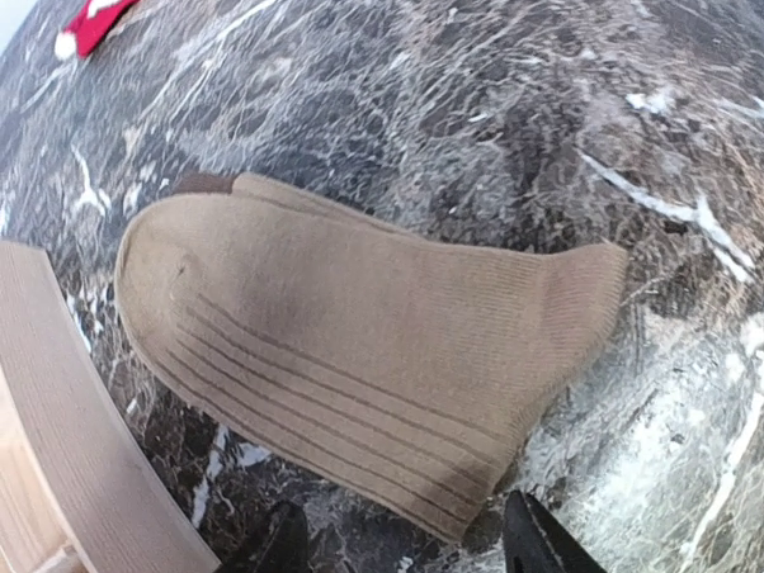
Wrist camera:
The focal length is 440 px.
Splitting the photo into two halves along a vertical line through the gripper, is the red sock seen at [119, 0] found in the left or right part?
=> left
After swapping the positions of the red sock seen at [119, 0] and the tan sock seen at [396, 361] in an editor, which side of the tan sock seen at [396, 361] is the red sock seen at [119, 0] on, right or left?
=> right
